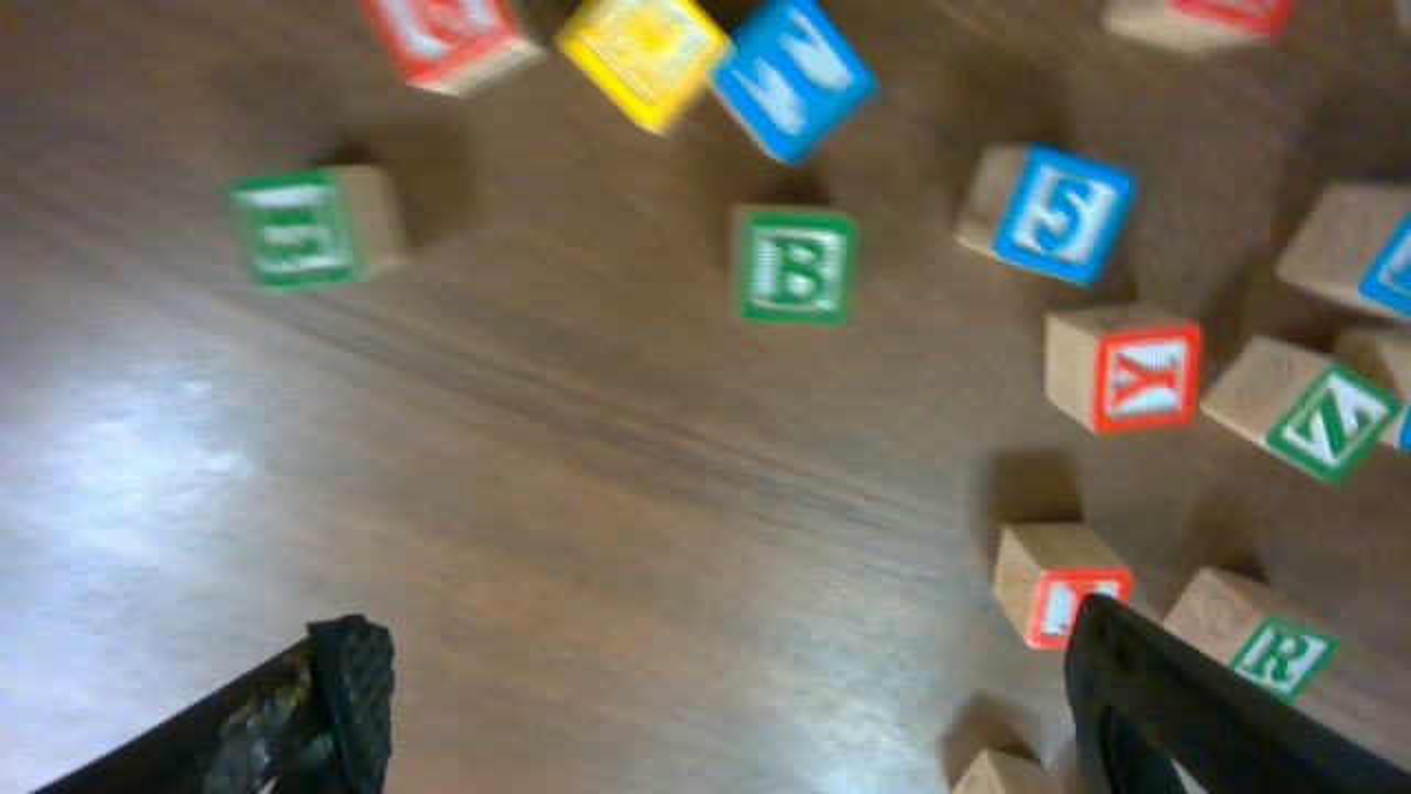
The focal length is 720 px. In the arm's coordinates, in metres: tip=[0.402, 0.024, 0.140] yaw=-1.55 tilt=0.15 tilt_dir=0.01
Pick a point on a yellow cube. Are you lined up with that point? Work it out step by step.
Yellow cube: at (649, 45)
Spot straight below the gripper: (704, 363)
Gap right in the picture ~ -0.014 m
Gap up in the picture ~ 0.092 m
Picture right, in the arm's axes = (cos(yaw), sin(yaw)) = (cos(-1.55), sin(-1.55)) = (0.021, -1.000)
Picture up, in the arm's axes = (-sin(yaw), cos(yaw)) = (1.000, 0.021)
Move = gap right * picture right + gap up * picture up = -0.014 * (0.021, -1.000) + 0.092 * (1.000, 0.021) = (0.092, 0.016) m
Target = tip + move = (0.402, 0.024) + (0.092, 0.016) = (0.494, 0.040) m
Distance to move = sqrt(0.092**2 + 0.016**2) = 0.093 m
Lined up (within 0.02 m)? 0.093 >= 0.02, so no
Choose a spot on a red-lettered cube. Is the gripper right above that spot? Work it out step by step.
Red-lettered cube: at (1118, 349)
Spot straight below the gripper: (704, 363)
Gap right in the picture ~ 0.120 m
Gap up in the picture ~ 0.014 m
Picture right, in the arm's axes = (cos(yaw), sin(yaw)) = (cos(-1.55), sin(-1.55)) = (0.021, -1.000)
Picture up, in the arm's axes = (-sin(yaw), cos(yaw)) = (1.000, 0.021)
Move = gap right * picture right + gap up * picture up = 0.120 * (0.021, -1.000) + 0.014 * (1.000, 0.021) = (0.017, -0.120) m
Target = tip + move = (0.402, 0.024) + (0.017, -0.120) = (0.419, -0.096) m
Distance to move = sqrt(0.017**2 + (-0.120)**2) = 0.121 m
Lined up (within 0.02 m)? 0.121 >= 0.02, so no
